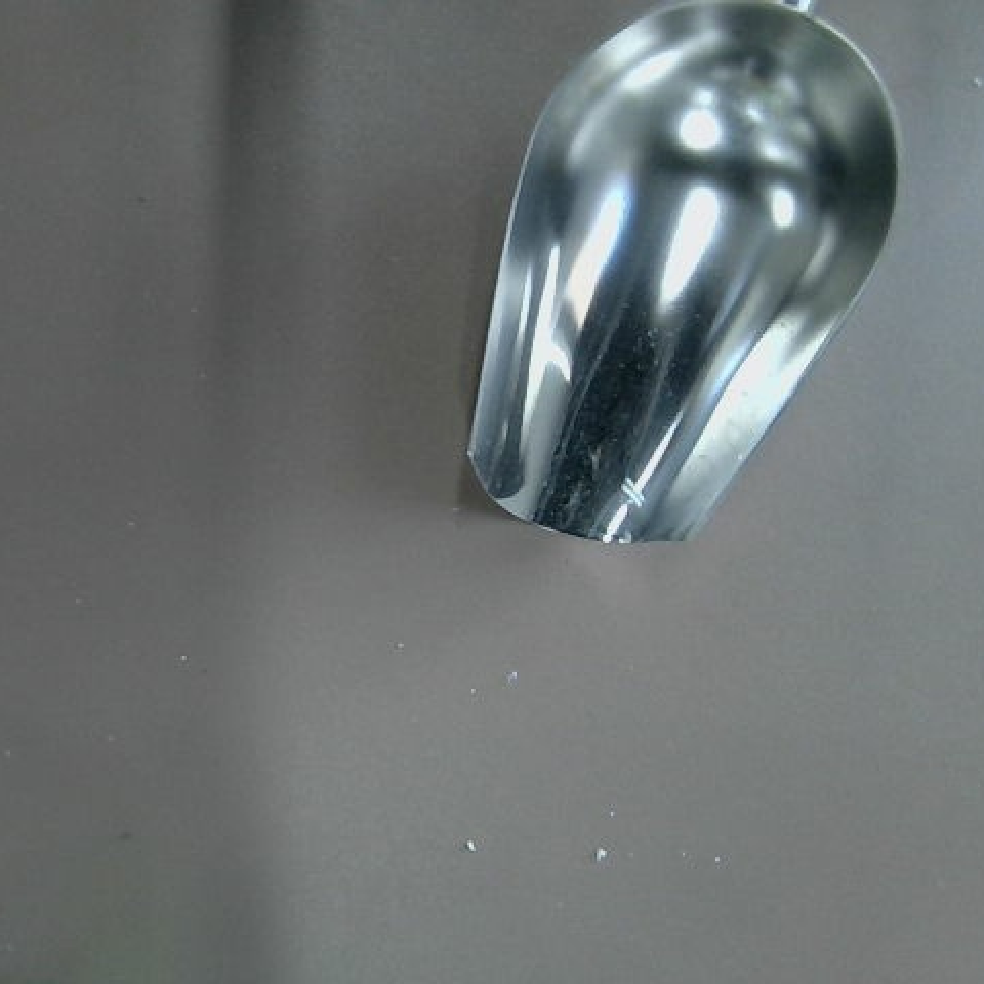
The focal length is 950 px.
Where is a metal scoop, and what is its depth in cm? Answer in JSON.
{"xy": [704, 210], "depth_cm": 25.9}
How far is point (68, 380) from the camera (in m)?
0.285
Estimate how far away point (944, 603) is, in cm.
29.3
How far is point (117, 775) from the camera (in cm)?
29.3
